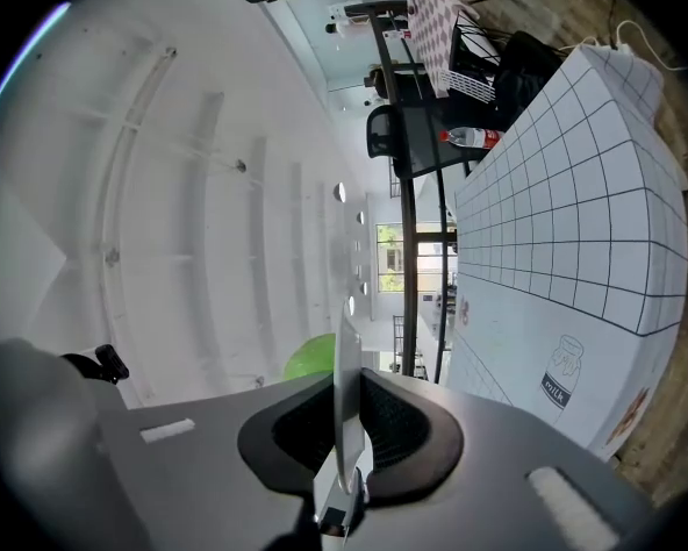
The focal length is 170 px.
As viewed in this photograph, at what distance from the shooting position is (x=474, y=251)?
595 mm

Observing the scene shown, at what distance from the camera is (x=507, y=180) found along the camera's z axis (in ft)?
1.12

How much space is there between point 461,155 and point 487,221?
0.41 meters

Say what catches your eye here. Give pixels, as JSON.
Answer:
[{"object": "cabbage", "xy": [310, 356]}]

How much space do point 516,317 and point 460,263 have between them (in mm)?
460

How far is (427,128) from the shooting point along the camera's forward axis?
27.59 inches

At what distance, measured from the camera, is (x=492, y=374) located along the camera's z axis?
41.5 centimetres

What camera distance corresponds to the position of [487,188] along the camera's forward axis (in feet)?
1.49

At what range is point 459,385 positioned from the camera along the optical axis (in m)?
0.66

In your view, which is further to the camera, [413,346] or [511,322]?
[413,346]

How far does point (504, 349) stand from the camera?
37.2 centimetres

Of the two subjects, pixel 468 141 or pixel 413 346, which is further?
pixel 413 346

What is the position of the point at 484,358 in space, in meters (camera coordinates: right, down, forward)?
(0.500, 0.299, 0.484)

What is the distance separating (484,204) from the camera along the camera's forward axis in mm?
492

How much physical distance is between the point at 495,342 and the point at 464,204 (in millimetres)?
592

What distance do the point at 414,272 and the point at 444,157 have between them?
0.62 metres

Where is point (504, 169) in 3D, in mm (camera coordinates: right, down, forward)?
(452, -310, 341)
